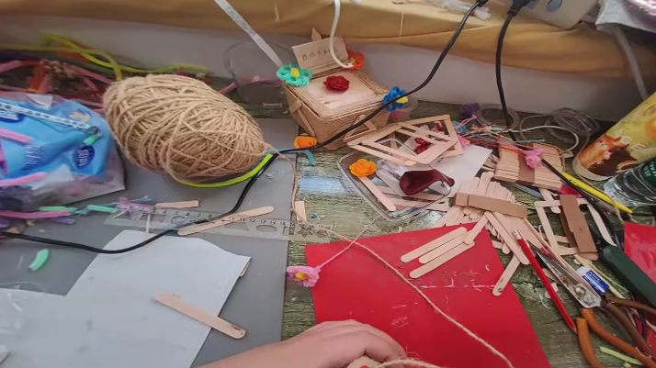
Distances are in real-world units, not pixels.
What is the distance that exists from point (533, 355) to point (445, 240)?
172mm

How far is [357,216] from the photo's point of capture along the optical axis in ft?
1.110

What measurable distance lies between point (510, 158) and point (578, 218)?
0.135 meters

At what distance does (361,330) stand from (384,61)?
1.411 feet

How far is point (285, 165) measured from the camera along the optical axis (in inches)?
14.70

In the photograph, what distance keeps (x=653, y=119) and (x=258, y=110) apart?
0.469 meters

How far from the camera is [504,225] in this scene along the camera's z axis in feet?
1.005

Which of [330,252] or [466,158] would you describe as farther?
[466,158]

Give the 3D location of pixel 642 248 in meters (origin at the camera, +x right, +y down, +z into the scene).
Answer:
(0.396, 0.106, 0.281)

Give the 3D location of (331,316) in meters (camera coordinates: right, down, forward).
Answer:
(0.003, 0.169, 0.273)

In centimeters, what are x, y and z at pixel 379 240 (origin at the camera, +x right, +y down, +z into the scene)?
(5.7, 8.2, 31.1)

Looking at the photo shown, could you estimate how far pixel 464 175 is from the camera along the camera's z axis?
35.2 centimetres

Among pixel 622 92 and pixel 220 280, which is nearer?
pixel 220 280

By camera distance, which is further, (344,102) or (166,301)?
(344,102)

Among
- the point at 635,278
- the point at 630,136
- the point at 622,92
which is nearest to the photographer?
the point at 635,278

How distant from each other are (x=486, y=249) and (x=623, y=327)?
0.183 metres

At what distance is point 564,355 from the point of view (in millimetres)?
230

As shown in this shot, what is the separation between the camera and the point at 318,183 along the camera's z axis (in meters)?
0.368

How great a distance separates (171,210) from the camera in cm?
34.0

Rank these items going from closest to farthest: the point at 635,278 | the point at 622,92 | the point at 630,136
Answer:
the point at 635,278
the point at 630,136
the point at 622,92

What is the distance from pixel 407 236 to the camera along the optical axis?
0.311 metres

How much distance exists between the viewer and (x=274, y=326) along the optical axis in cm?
27.0

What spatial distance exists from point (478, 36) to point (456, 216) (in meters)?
0.264
